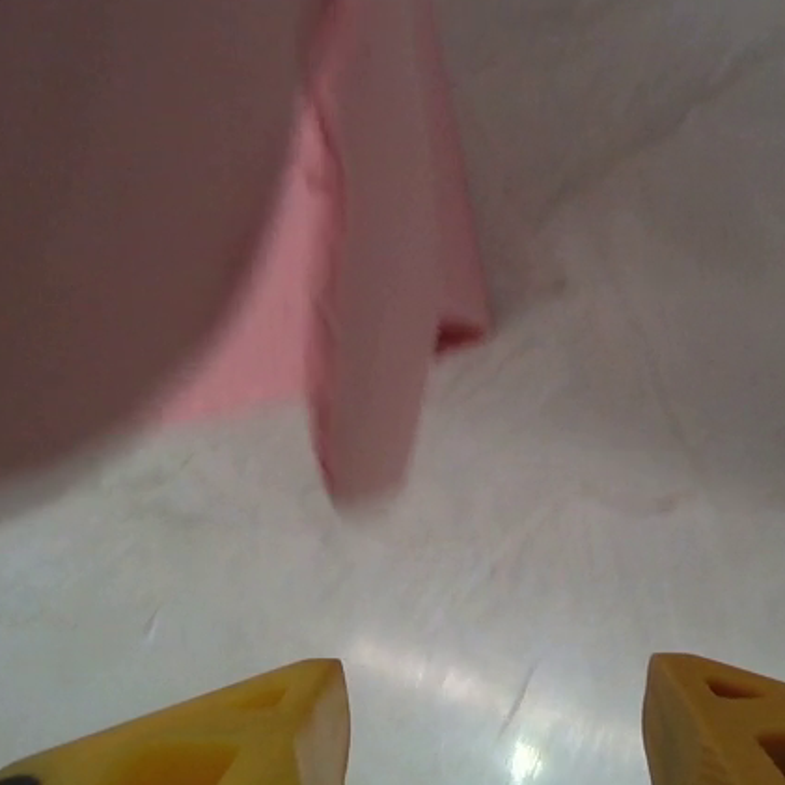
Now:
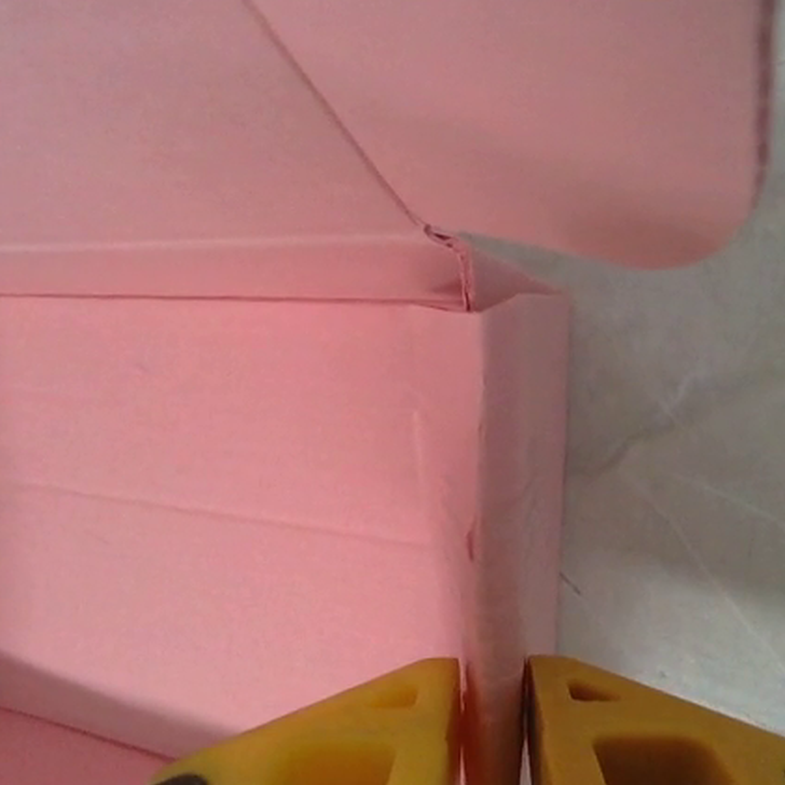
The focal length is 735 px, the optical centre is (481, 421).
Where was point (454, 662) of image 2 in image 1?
on the gripper
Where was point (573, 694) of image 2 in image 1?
on the gripper
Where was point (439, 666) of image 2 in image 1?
on the gripper
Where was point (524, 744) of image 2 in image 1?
on the gripper
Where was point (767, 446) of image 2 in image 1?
out of view
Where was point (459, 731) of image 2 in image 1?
on the gripper
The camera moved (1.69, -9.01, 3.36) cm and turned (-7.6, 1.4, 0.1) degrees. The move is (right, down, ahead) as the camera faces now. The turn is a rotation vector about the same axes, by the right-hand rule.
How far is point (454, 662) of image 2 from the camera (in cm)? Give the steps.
Same point in image 1: it moves with the camera, so can't triangulate
Depth by eye ≈ 8.8 cm
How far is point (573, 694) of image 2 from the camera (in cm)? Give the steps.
Same point in image 1: it moves with the camera, so can't triangulate
Depth by eye ≈ 8.0 cm
